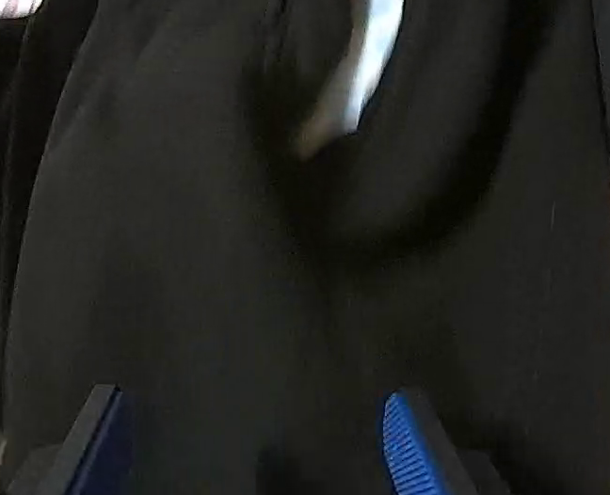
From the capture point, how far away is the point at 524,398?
132mm

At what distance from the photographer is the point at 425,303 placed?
153mm

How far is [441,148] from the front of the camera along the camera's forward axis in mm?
157

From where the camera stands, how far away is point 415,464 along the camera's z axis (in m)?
0.097

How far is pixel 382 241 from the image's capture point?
161 mm

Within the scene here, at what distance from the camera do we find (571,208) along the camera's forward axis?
5.68 inches

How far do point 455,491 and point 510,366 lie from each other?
0.202 ft

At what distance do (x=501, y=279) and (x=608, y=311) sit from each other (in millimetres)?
30

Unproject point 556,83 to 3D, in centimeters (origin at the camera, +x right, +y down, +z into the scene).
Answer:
(7.7, -4.9, 15.9)

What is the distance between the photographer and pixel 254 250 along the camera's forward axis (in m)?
0.158

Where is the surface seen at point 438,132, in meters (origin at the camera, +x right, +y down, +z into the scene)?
(0.038, -0.032, 0.159)

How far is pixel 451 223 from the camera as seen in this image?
0.157 metres

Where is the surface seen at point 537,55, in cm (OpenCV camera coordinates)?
(7.3, -6.0, 16.4)

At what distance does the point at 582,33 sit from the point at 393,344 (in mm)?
114

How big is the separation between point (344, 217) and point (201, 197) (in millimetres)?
42

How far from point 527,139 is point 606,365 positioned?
67 mm

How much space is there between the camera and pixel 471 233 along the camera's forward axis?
15.4cm

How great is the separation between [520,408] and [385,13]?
14.8 cm
